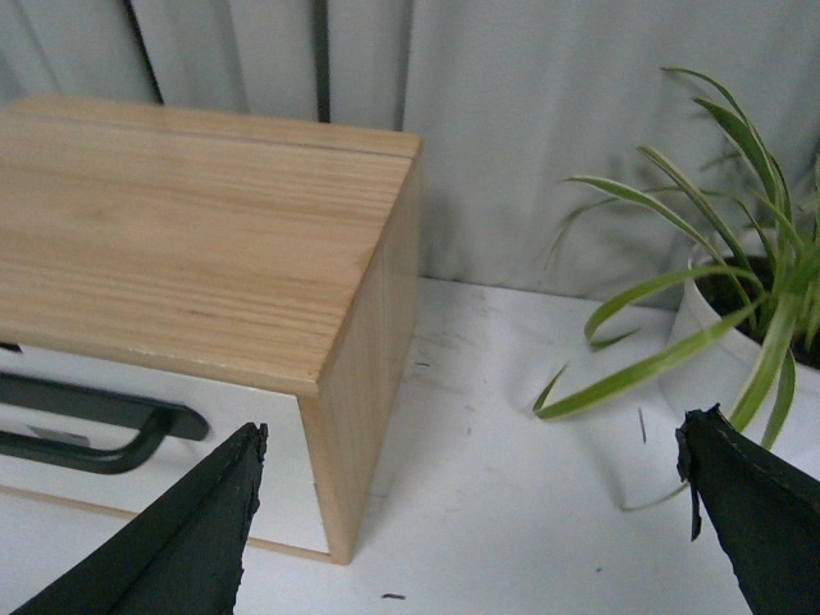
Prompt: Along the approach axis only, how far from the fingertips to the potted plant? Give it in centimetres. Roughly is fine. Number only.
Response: 28

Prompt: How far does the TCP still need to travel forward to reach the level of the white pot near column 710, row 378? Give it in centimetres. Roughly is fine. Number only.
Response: 24

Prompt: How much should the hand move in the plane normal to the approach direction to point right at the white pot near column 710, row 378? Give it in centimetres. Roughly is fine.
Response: 22 right, 17 down

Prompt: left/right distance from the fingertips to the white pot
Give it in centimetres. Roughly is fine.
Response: 22 right

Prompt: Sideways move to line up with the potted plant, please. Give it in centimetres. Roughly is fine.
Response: 27 right

